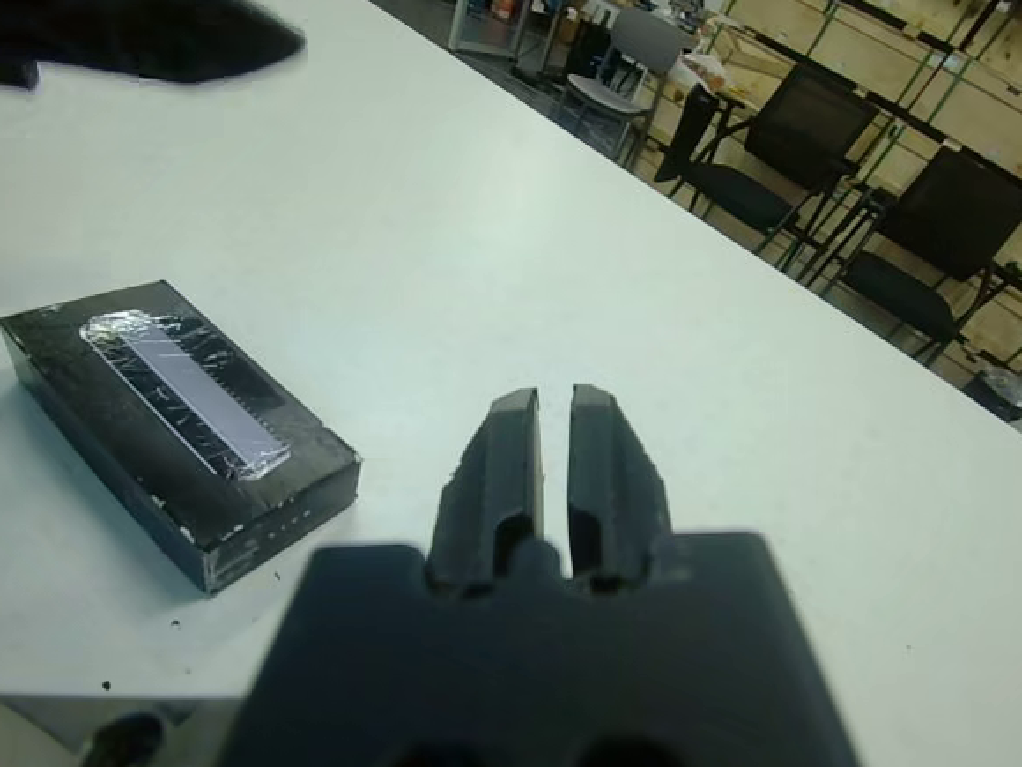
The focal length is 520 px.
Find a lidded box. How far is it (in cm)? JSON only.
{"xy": [184, 431], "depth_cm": 16.7}
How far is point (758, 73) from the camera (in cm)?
264.4
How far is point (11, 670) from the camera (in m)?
0.126
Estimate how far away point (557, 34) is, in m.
3.879
